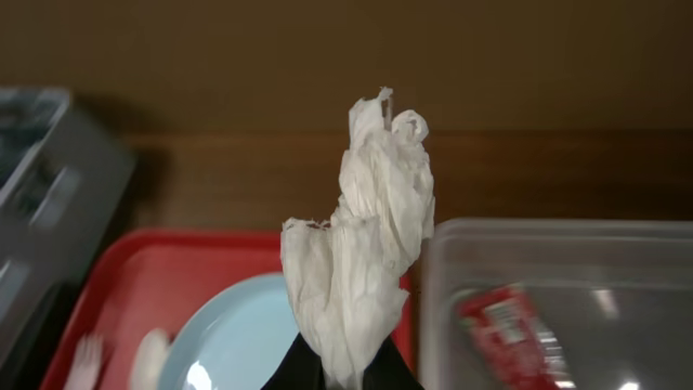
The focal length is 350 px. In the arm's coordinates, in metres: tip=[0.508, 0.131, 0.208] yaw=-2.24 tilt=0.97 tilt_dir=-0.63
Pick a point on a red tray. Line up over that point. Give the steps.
Red tray: at (162, 271)
Going straight down, the gripper lands at: (342, 322)
Offset right in the image ≈ -0.191 m
Offset up in the image ≈ 0.091 m
Image right, in the arm's axes = (cos(yaw), sin(yaw)) = (cos(-2.24), sin(-2.24)) = (-0.620, -0.784)
Image up, in the arm's axes = (-sin(yaw), cos(yaw)) = (0.784, -0.620)
Move = offset right × image right + offset up × image up = -0.191 × (-0.620, -0.784) + 0.091 × (0.784, -0.620) = (0.190, 0.093) m
Target = tip + move = (0.508, 0.131) + (0.190, 0.093) = (0.698, 0.224) m
Length of the move = √(0.190² + 0.093²) = 0.212 m
Already lined up (within 0.02 m)? 0.212 ≥ 0.02, so no
